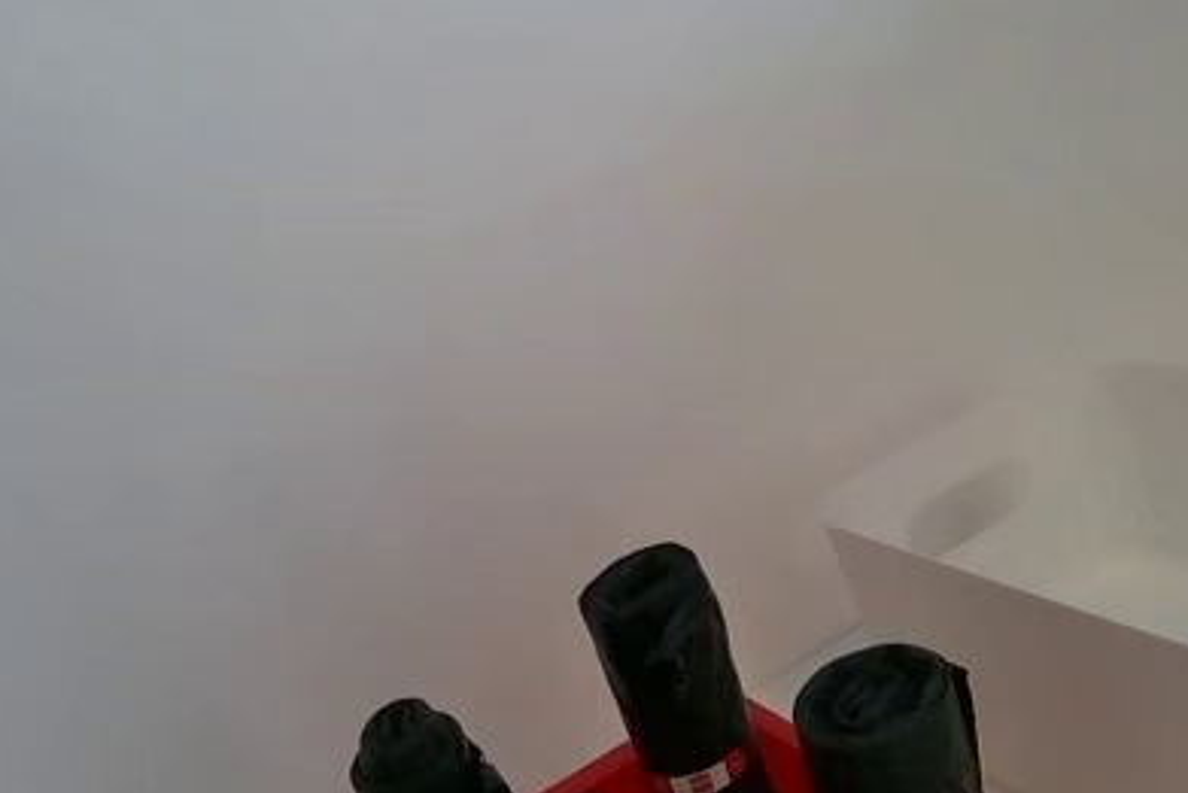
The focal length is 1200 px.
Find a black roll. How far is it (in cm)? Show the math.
Position in the image: (651, 609)
Opposite edges: (649, 772), (751, 732)
Apparent size = √((751 - 649)² + (772 - 732)²) = 110 px
Real size ≈ 3.9 cm
Depth = focal length × real size / apparent size = 1200 × 3.9 / 110 = 42.5 cm
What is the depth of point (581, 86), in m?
0.529
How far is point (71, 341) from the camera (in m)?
0.450
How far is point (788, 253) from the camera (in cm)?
59.5
